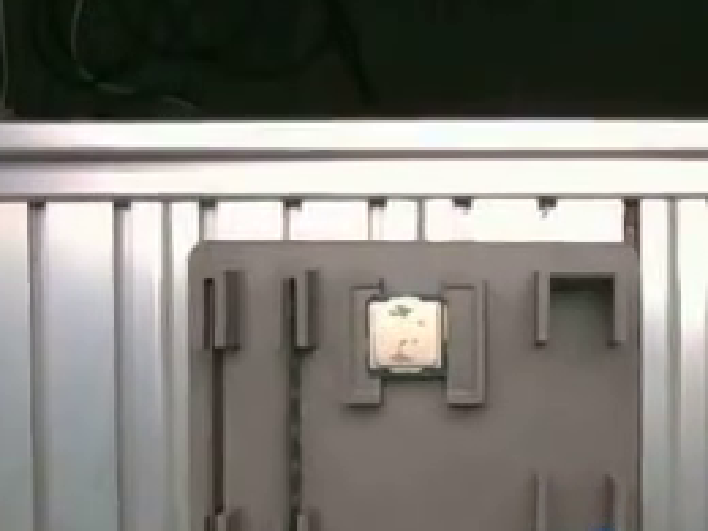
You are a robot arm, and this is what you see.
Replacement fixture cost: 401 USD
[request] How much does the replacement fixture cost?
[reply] The replacement fixture costs 401 USD.
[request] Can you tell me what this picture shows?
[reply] A square metallic chip that looks like a computer processor sits in a slot on a grey fixture, which rests on a ridged silver metal surface.
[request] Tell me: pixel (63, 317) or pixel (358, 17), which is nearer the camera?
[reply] Pixel (63, 317).
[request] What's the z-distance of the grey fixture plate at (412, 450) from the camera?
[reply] About 0.497 m.
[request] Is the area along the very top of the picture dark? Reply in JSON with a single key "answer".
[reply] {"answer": "yes"}
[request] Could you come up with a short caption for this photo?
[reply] A shiny square chip held in a grey fixture on a metal bench.
